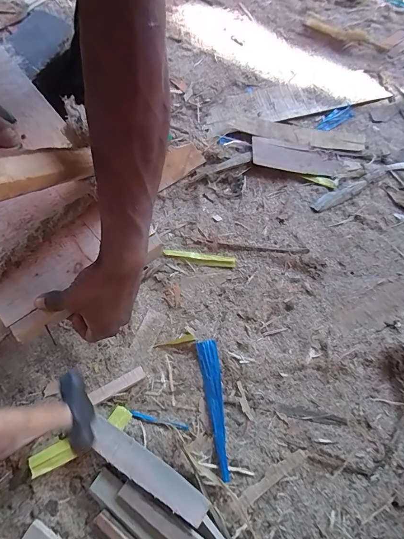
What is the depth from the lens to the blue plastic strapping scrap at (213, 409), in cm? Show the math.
Edges: (204, 340), (229, 481)
True span across the view ≈ 20.3 cm
Apparent span = √((229 − 204)² + (481 − 340)²) = 143 px
Focal length ≈ 320 px
Depth = focal length × true span / apparent span = 320 × 20.3 / 143 = 45.4 cm
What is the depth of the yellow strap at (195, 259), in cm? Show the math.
Edges: (163, 254), (236, 263)
True span across the view ≈ 12.6 cm
Apparent span = √((236 − 163)² + (263 − 254)²) = 74 px
Depth = focal length × true span / apparent span = 320 × 12.6 / 74 = 54.5 cm
